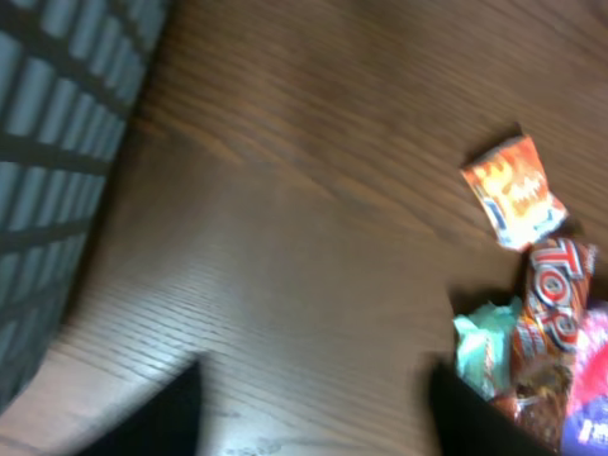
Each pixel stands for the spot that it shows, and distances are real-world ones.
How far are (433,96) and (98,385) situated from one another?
34.3 cm

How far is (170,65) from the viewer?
0.30 m

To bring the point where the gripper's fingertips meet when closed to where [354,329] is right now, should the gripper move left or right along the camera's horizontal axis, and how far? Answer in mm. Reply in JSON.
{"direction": "right", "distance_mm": 39}

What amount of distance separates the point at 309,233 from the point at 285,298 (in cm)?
5.4

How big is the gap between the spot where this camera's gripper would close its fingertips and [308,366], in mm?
244

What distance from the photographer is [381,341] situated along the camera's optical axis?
1.091 feet

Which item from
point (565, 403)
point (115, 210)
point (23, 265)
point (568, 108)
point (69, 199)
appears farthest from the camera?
point (568, 108)

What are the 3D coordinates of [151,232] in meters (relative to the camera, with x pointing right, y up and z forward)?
(-0.114, -0.003, 0.309)

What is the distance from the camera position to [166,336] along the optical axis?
0.31 metres

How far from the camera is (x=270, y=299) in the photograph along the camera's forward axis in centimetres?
32.1

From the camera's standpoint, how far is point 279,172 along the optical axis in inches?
12.51

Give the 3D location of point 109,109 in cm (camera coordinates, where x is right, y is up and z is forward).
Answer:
(-11.1, 6.8, 23.6)

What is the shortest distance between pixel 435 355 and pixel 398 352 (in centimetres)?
3.2

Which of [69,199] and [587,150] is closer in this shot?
[69,199]

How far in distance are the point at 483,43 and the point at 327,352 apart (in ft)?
0.93

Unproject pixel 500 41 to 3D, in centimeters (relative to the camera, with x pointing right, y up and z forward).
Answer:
(16.3, 15.5, 33.4)

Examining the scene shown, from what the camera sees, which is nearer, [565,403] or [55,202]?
[55,202]

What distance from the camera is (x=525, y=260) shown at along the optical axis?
0.34 metres

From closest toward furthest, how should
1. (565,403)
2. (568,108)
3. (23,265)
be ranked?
(23,265) → (565,403) → (568,108)

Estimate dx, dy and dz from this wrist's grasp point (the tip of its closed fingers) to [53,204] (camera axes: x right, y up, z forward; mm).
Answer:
(-127, 46, 113)

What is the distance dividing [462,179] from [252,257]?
0.18 metres

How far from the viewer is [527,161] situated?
1.005ft

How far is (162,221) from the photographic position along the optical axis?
0.31m

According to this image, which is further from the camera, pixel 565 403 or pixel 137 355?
pixel 137 355

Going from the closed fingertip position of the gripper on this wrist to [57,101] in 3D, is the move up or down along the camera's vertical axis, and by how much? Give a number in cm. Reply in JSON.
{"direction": "up", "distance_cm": 8.7}

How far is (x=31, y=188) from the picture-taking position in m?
0.18
